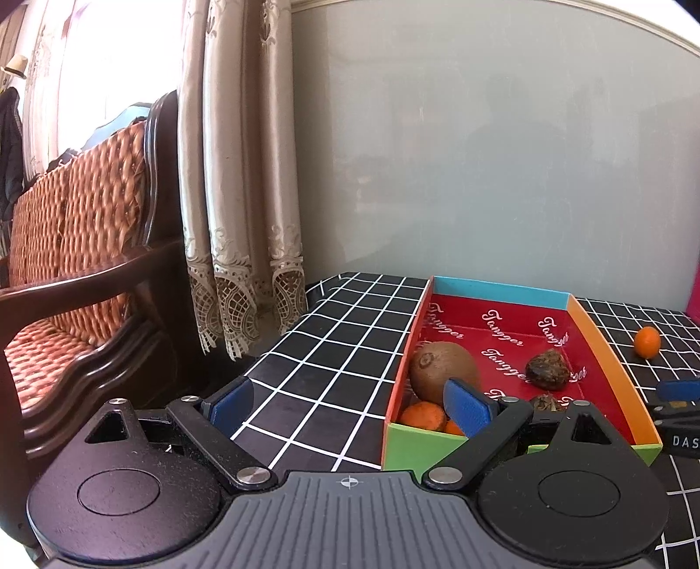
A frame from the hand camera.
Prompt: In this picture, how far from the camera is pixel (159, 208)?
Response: 53.0 cm

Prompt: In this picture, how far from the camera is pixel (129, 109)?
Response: 55.9 cm

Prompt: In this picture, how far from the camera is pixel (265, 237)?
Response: 54.5 cm

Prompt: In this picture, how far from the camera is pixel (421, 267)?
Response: 55.2 cm

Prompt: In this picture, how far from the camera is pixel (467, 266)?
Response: 52.4 cm

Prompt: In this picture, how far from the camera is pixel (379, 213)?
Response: 54.6 cm

